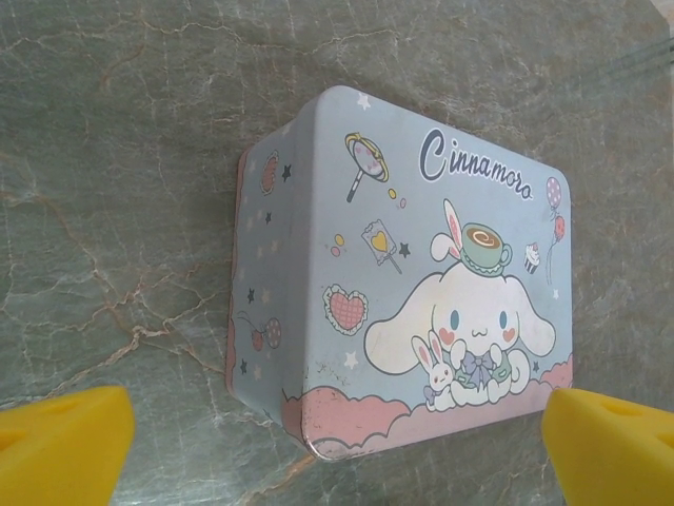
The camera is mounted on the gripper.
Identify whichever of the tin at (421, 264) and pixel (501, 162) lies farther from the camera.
Pixel (501, 162) is deeper.
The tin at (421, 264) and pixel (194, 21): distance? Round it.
Roughly 15 centimetres.
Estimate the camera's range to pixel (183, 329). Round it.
About 18 centimetres from the camera.
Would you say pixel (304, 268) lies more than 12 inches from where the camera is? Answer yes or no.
no
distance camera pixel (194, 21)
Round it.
Pixel (194, 21) sits about 19 centimetres away.
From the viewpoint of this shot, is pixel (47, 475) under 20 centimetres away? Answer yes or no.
yes
